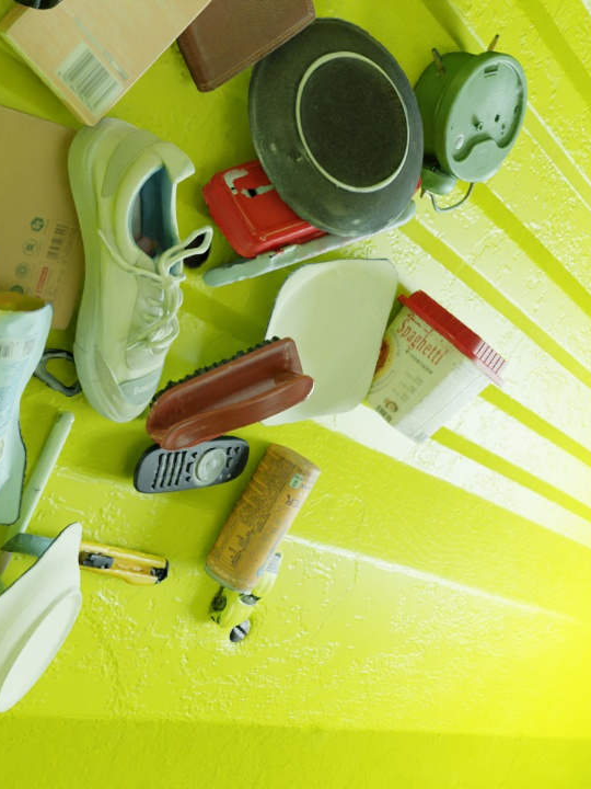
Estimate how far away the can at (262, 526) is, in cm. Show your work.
Opposite edges: (297, 453), (221, 586)
True span across the view ≈ 15.2 cm
Apparent span = √((297 − 221)² + (586 − 453)²) = 153 px
Focal length ≈ 1000 px
Distance = focal length × true span / apparent span = 1000 × 15.2 / 153 = 99.3 cm
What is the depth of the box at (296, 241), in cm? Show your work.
Opposite edges: (203, 273), (415, 203)
True span across the view ≈ 19.1 cm
Apparent span = √((415 − 203)² + (273 − 203)²) = 223 px
Distance = focal length × true span / apparent span = 1000 × 19.1 / 223 = 85.7 cm
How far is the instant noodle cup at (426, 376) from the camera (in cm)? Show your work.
Opposite edges: (398, 300), (501, 382)
True span across the view ≈ 13.6 cm
Apparent span = √((501 − 398)² + (382 − 300)²) = 132 px
Distance = focal length × true span / apparent span = 1000 × 13.6 / 132 = 103.0 cm
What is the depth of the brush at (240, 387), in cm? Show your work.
Opposite edges: (146, 432), (301, 364)
True span across the view ≈ 14.4 cm
Apparent span = √((301 − 146)² + (432 − 364)²) = 169 px
Distance = focal length × true span / apparent span = 1000 × 14.4 / 169 = 85.2 cm
